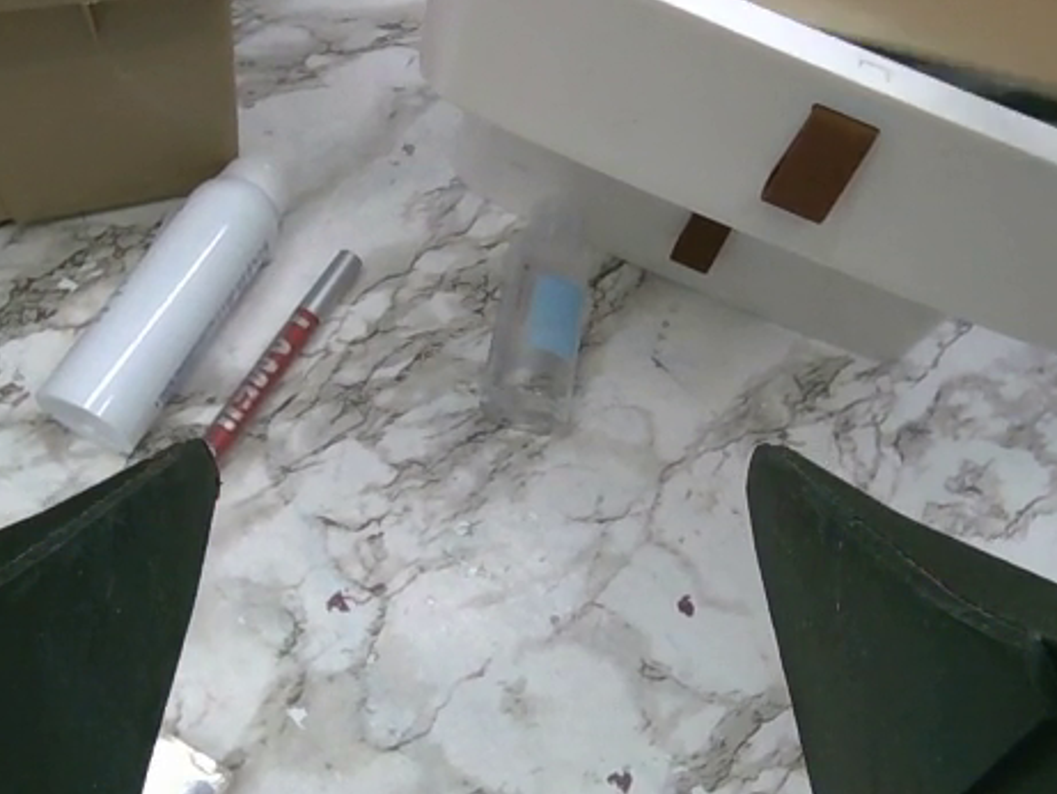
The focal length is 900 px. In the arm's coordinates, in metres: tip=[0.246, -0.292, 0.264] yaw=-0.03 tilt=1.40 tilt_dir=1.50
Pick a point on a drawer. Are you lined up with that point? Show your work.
Drawer: at (1021, 226)
Going straight down, the gripper lands at: (380, 704)
Error right in the picture ≈ 0.169 m
Error up in the picture ≈ 0.108 m
Picture right, in the arm's axes = (cos(yaw), sin(yaw)) = (cos(-0.03), sin(-0.03)) = (1.000, -0.030)
Picture up, in the arm's axes = (-sin(yaw), cos(yaw)) = (0.030, 1.000)
Move = error right × picture right + error up × picture up = 0.169 × (1.000, -0.030) + 0.108 × (0.030, 1.000) = (0.172, 0.103) m
New position = tip + move = (0.246, -0.292) + (0.172, 0.103) = (0.418, -0.189) m
Distance to move = √(0.172² + 0.103²) = 0.200 m
Lined up (within 0.02 m)? 0.200 ≥ 0.02, so no
